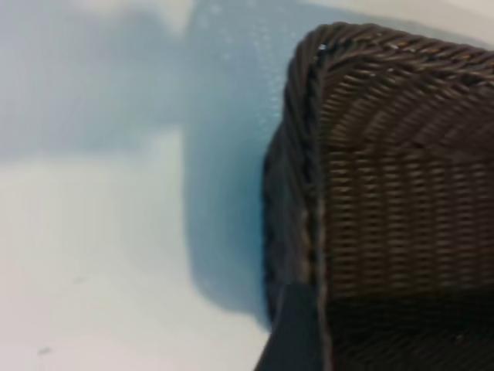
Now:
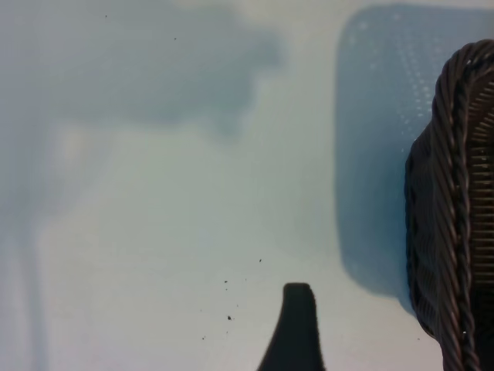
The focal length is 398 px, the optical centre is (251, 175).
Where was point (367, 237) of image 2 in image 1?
[224, 245]
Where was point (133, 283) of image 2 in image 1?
out of view
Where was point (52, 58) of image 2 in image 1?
out of view
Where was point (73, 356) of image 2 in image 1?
out of view
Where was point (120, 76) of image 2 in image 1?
out of view
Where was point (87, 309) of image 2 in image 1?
out of view
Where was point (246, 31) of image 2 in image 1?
out of view
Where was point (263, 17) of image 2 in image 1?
out of view
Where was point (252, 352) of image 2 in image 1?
out of view
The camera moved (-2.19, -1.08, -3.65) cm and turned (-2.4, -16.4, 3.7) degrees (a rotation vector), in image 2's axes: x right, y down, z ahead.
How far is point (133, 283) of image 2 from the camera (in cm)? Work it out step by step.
In image 1: out of view, so can't triangulate
Depth ≈ 21.2 cm
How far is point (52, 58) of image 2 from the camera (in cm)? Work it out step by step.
In image 1: out of view, so can't triangulate
Depth ≈ 21.5 cm
